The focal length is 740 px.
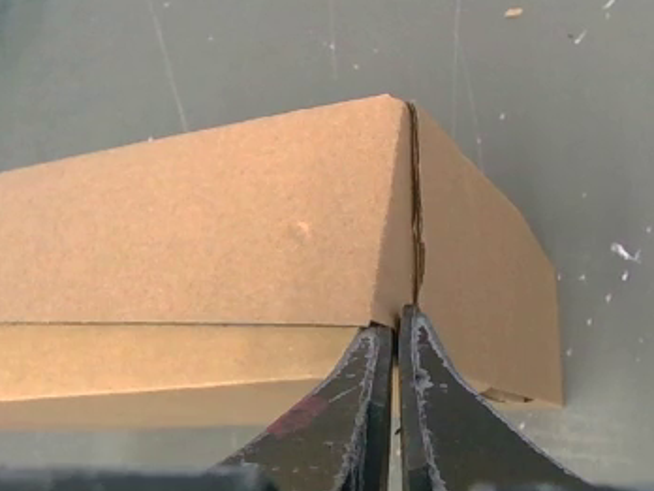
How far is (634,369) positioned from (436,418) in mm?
233

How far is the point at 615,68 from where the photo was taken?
325 mm

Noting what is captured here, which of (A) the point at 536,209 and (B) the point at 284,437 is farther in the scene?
(A) the point at 536,209

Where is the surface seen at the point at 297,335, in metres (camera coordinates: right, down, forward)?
(-0.006, 0.019, 0.157)

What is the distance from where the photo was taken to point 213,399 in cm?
19.0

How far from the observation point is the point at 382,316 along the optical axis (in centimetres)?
14.7

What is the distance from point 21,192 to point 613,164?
0.24m

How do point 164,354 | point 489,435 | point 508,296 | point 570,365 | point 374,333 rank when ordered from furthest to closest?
point 570,365 → point 508,296 → point 164,354 → point 374,333 → point 489,435

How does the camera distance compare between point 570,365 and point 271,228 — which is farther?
point 570,365

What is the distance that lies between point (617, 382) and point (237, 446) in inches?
7.25

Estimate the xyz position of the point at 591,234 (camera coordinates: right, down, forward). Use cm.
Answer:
(11.6, -0.5, 31.4)

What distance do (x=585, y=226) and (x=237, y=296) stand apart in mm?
205

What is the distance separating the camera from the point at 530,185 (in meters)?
0.33

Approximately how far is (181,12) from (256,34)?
6.0 cm

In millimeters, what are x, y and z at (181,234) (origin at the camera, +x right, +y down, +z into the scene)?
(-32, -3, 172)

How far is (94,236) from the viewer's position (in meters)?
0.18

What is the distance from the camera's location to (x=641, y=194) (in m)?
0.31

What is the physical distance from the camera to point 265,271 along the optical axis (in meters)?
0.16

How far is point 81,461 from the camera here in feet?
1.35

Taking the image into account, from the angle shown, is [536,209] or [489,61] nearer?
[536,209]

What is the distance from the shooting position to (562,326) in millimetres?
311

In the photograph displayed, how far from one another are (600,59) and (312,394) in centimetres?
28.2

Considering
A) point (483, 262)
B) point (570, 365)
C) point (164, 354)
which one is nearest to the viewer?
point (164, 354)
